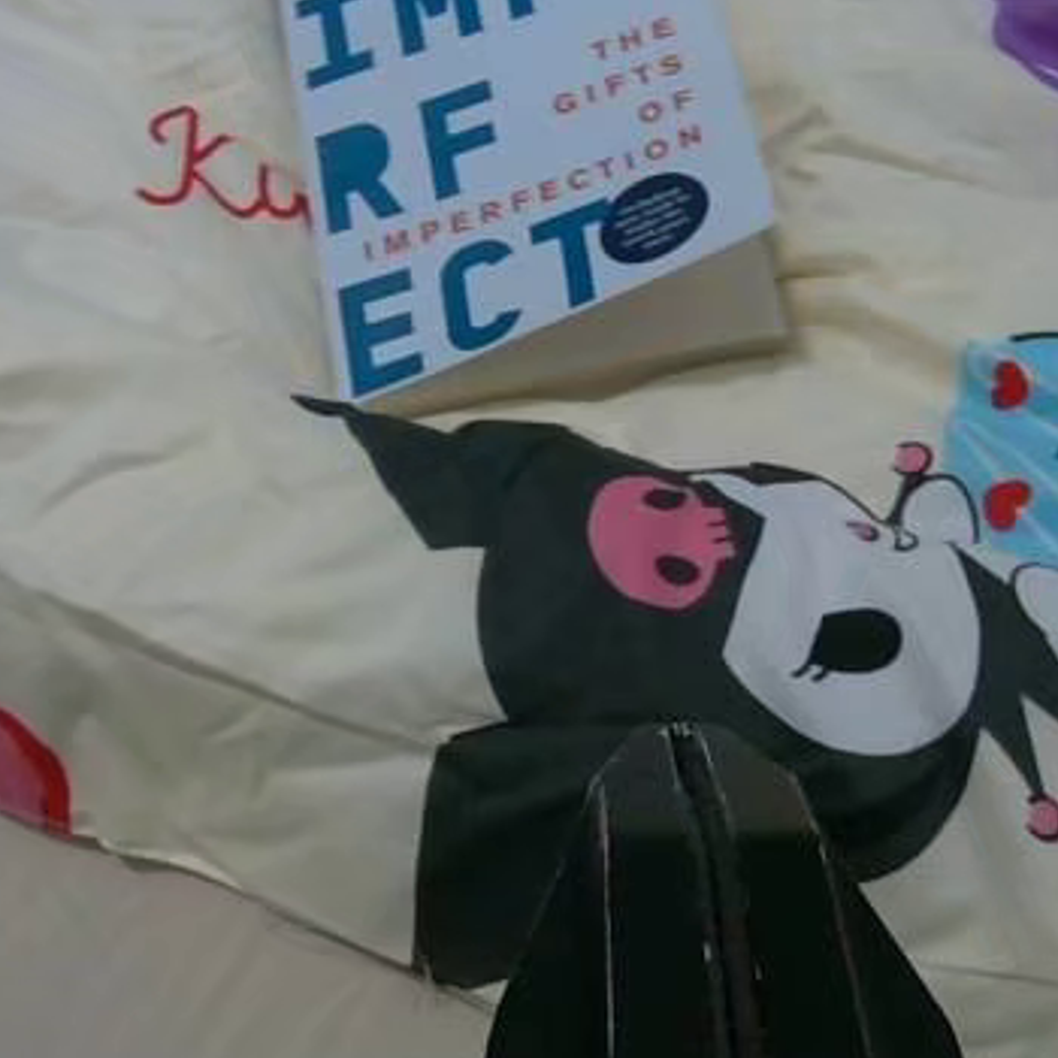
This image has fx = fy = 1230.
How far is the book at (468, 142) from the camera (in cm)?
39.3
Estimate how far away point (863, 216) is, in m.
0.377
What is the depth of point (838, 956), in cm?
7.8
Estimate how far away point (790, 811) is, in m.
0.089
